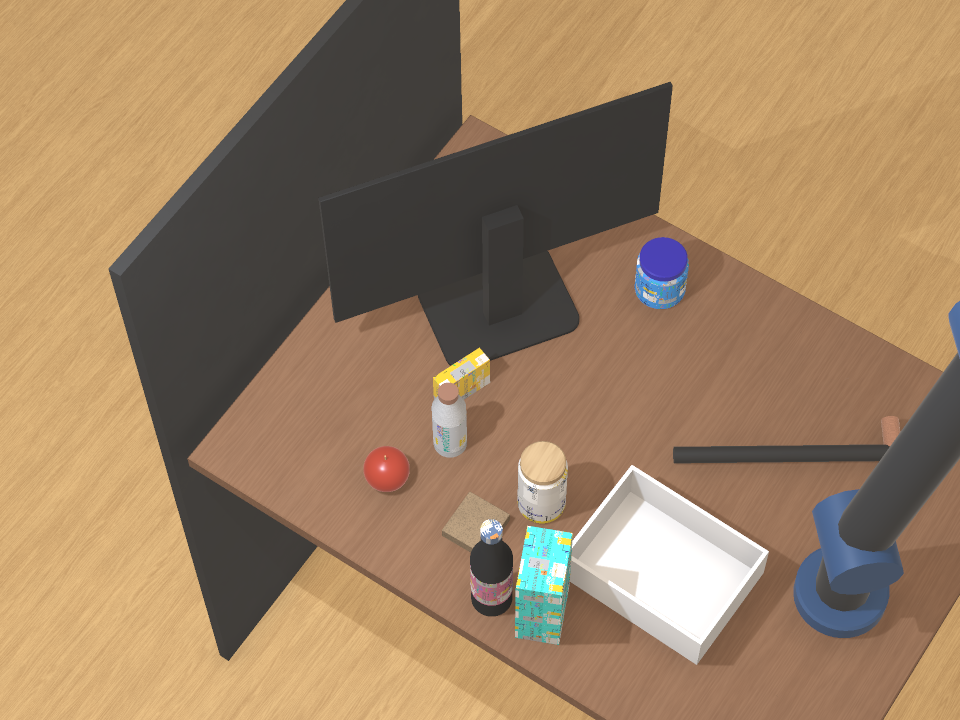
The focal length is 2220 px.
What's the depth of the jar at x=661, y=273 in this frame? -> 3.37 m.
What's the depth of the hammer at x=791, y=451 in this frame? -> 3.30 m.
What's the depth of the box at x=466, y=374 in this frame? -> 3.32 m.
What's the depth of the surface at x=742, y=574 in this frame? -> 3.23 m.
